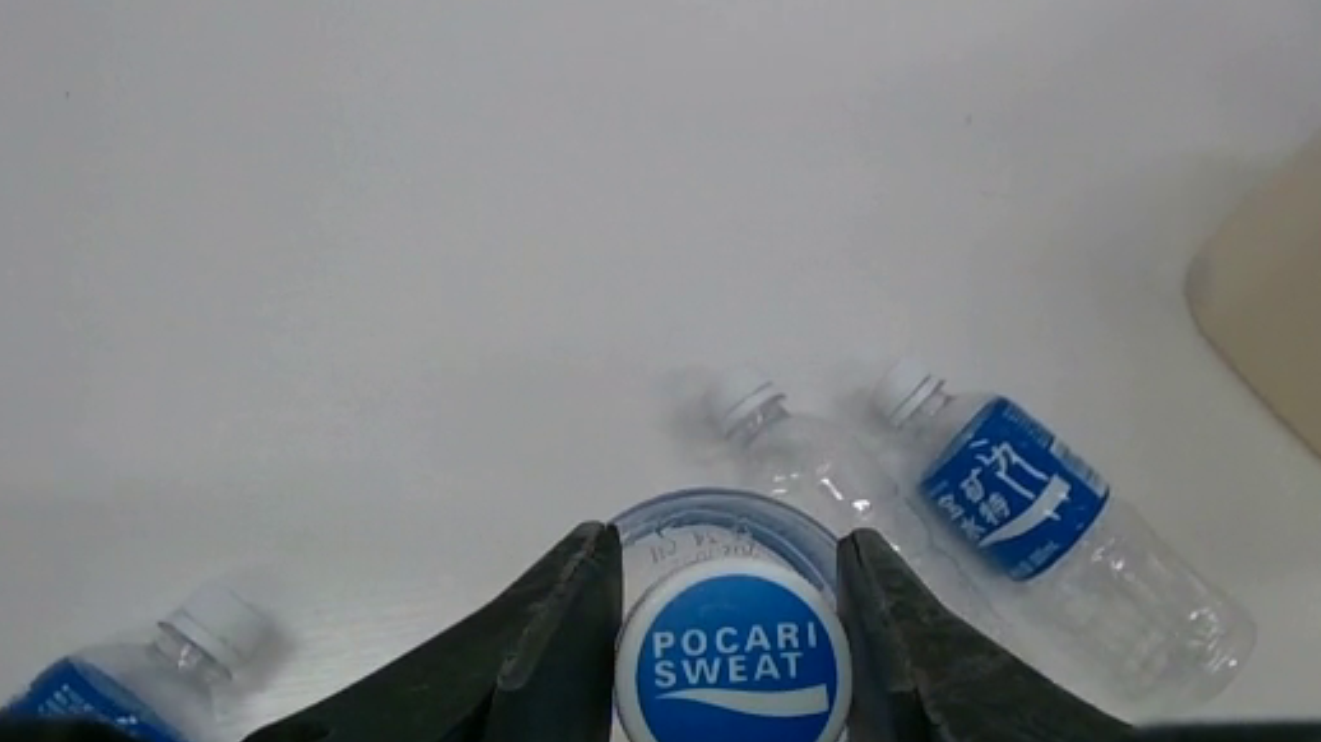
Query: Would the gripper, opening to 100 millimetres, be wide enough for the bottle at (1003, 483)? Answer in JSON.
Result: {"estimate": true}
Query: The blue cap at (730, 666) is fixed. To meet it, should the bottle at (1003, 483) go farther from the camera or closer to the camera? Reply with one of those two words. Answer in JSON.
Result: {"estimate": "closer"}
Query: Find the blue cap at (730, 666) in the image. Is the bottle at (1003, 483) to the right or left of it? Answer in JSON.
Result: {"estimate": "right"}
